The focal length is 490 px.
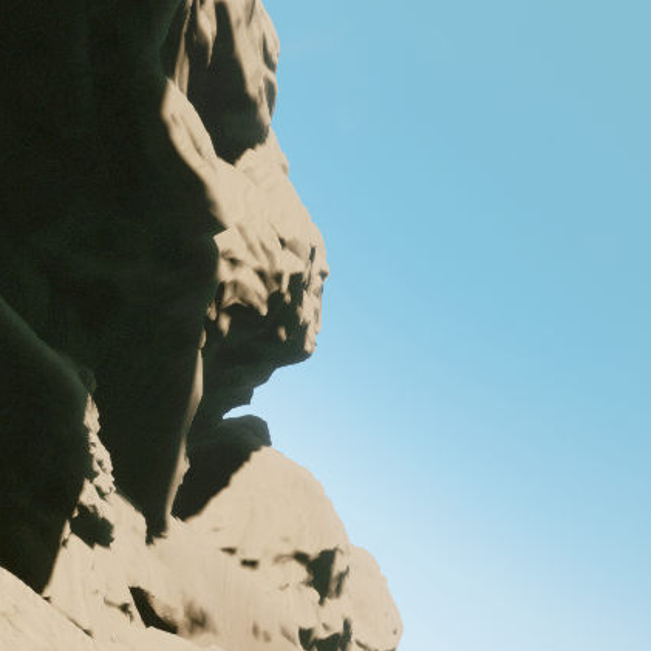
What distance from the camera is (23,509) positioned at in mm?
14984

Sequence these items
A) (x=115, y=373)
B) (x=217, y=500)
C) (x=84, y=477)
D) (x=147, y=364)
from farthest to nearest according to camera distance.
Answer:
(x=217, y=500) → (x=147, y=364) → (x=115, y=373) → (x=84, y=477)

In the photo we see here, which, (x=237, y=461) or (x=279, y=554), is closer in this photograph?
(x=279, y=554)

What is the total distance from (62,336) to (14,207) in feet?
18.9

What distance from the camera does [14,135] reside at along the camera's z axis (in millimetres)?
16103

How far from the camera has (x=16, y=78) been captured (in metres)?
15.3

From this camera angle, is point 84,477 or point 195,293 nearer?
point 84,477

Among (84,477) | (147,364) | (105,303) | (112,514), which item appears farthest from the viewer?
(147,364)

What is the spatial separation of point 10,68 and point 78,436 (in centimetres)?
1268

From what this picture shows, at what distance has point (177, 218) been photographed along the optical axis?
2544 centimetres

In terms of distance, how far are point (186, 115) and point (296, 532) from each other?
32.1m

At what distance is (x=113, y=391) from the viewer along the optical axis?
88.4ft

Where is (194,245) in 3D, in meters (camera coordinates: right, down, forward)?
(-7.46, -4.58, 26.81)

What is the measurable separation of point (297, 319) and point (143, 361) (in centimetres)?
2302

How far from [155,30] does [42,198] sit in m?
11.0

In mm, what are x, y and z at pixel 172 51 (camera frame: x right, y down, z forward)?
(-10855, -19251, 32113)

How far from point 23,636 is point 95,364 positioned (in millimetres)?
21925

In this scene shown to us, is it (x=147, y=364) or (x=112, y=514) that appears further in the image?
(x=147, y=364)

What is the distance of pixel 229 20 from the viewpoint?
39.6 metres

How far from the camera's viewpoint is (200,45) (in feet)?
120

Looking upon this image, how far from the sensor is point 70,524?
17.4m

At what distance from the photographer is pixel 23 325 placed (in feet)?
51.6

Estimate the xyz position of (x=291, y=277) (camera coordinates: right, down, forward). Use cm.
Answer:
(-345, -473, 4620)
